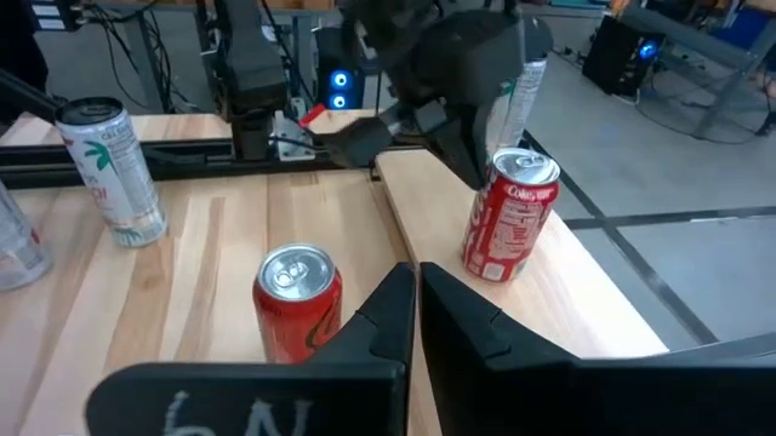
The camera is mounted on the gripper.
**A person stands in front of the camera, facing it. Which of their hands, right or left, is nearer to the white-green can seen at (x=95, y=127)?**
right

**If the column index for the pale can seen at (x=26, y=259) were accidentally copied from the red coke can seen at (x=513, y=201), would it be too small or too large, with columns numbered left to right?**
too large

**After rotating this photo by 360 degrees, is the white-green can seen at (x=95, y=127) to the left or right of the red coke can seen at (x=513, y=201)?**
left

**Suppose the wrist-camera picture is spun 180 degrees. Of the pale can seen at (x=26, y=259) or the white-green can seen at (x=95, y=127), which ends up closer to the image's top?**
the pale can

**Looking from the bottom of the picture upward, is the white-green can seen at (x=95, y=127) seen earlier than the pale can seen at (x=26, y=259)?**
no

